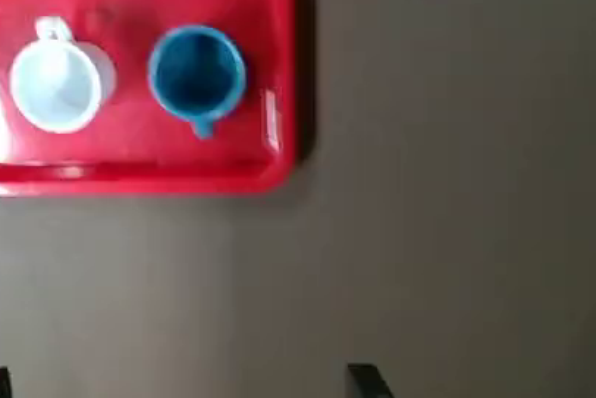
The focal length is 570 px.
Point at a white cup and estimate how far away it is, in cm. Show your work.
Location: (60, 74)
Edge pixels: (20, 50), (98, 111)
Apparent size = √((98 − 20)² + (111 − 50)²) = 99 px
Physical size ≈ 8.5 cm
Distance from the camera = focal length × physical size / apparent size = 570 × 8.5 / 99 = 48.9 cm
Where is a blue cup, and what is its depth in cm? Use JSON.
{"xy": [194, 66], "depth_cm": 50.7}
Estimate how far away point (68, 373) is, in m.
0.62
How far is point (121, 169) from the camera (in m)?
0.54
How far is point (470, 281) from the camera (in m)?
0.54
